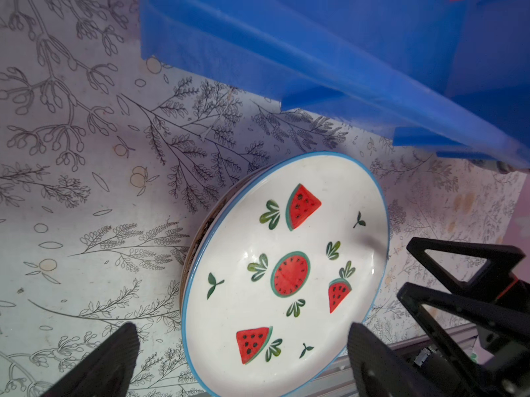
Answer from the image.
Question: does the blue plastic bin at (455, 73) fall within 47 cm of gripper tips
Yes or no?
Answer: yes

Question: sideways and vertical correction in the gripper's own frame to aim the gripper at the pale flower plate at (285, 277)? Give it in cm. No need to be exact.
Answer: 4 cm right, 5 cm down

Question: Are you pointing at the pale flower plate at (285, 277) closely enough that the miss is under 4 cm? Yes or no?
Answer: no

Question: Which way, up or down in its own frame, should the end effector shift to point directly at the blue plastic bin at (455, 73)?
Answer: up

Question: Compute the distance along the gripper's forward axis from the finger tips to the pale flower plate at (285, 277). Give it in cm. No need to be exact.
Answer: 8 cm

